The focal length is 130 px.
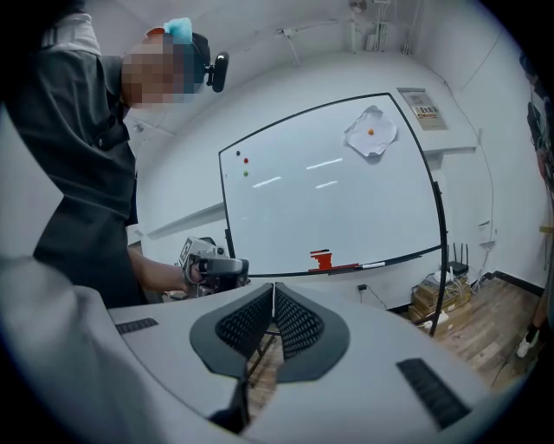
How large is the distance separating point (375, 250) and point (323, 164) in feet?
1.62

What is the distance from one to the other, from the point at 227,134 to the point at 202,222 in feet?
3.74

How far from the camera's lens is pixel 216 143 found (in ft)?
4.61

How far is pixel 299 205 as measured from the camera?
0.67 meters

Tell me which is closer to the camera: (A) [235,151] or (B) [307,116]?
(B) [307,116]

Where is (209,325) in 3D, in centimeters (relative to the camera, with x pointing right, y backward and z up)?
(-3.0, -4.5, -4.7)

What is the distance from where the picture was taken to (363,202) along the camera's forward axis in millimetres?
553

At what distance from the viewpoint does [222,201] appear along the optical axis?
1375 mm

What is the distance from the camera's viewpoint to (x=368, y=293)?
0.99 metres

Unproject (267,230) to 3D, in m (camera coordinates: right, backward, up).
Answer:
(-0.060, -0.740, -0.052)

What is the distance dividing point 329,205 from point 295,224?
19.4cm

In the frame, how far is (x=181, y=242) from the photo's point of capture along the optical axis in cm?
178.3

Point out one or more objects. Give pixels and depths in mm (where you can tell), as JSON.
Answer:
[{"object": "large white whiteboard", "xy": [329, 187], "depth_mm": 609}, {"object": "slim white stick", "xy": [373, 264], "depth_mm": 513}, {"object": "narrow black ledge", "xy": [407, 257]}, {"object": "red blocky holder", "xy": [322, 259], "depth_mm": 631}]

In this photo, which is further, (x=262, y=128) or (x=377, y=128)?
(x=262, y=128)

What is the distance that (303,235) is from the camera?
66.5 cm

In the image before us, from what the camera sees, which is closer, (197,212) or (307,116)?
(307,116)

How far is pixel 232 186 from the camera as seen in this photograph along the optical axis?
82.3 centimetres

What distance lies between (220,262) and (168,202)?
92.96 inches
